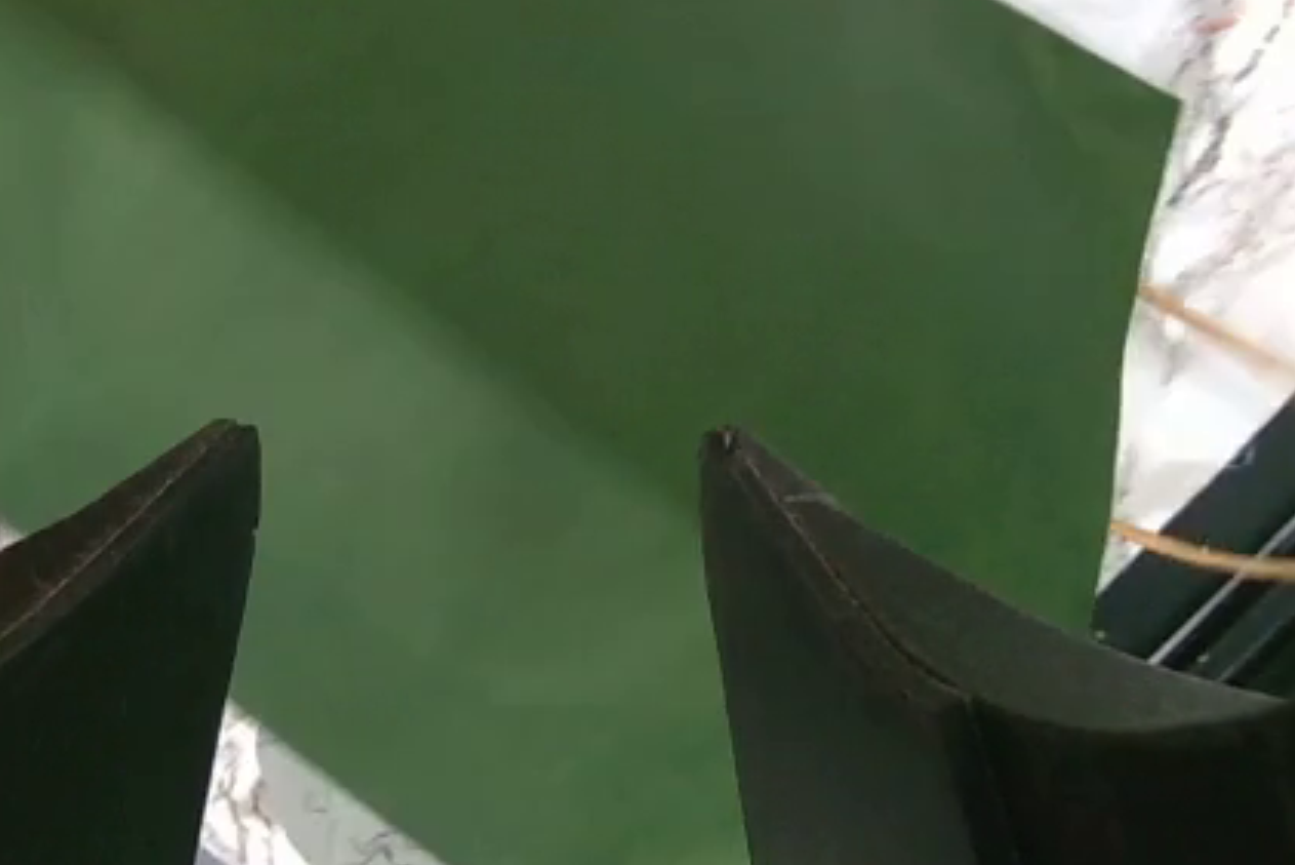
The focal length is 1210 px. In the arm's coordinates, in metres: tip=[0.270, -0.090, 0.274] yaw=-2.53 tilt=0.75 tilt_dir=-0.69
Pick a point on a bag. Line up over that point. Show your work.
Bag: pixel (521, 223)
Where the gripper would land: (609, 322)
Offset right in the picture ~ -0.020 m
Offset up in the picture ~ 0.018 m
Picture right, in the arm's axes = (cos(yaw), sin(yaw)) = (cos(-2.53), sin(-2.53)) = (-0.819, -0.574)
Picture up, in the arm's axes = (-sin(yaw), cos(yaw)) = (0.574, -0.819)
Move = offset right * picture right + offset up * picture up = -0.020 * (-0.819, -0.574) + 0.018 * (0.574, -0.819) = (0.027, -0.003) m
Goal = tip + move = (0.270, -0.090) + (0.027, -0.003) = (0.297, -0.093) m
Length of the move = sqrt(0.027**2 + (-0.003)**2) = 0.027 m
Lined up before moving (within 0.02 m)? 0.027 >= 0.02, so no
